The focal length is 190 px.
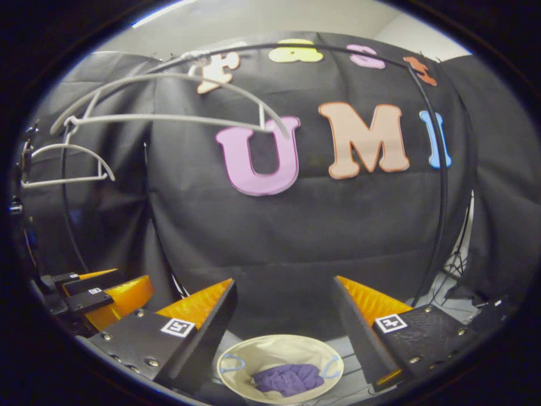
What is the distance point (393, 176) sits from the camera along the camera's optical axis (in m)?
0.55

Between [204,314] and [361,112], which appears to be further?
[361,112]

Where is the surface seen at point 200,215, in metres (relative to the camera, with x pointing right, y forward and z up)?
(-0.262, 0.634, -0.052)

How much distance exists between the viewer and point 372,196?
57.6cm

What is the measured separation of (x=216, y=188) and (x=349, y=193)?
0.48m

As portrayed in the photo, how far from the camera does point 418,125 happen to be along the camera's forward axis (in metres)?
0.49

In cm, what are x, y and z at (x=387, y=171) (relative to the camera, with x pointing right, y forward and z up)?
(42.7, 55.0, 13.6)

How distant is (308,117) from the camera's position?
1.847ft

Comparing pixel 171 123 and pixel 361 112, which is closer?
pixel 361 112

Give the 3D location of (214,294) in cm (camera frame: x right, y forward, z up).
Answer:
(-4.6, 12.0, -8.1)

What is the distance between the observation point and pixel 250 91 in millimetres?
578

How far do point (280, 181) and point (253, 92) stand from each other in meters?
0.42

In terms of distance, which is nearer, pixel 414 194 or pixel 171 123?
pixel 414 194

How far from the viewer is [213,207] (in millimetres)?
641

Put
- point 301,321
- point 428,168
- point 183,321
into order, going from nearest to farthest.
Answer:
point 183,321
point 428,168
point 301,321

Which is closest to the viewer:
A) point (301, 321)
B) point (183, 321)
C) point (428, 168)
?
point (183, 321)

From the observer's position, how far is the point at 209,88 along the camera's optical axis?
23.47 inches

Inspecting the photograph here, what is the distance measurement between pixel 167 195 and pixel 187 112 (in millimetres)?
404

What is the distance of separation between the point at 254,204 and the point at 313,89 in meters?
0.55

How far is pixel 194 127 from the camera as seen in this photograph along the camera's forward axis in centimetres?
61.6

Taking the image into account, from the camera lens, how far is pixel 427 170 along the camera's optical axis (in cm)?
51.3

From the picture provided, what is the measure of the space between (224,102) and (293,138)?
334 millimetres

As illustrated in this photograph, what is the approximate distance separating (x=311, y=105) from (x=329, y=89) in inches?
4.59
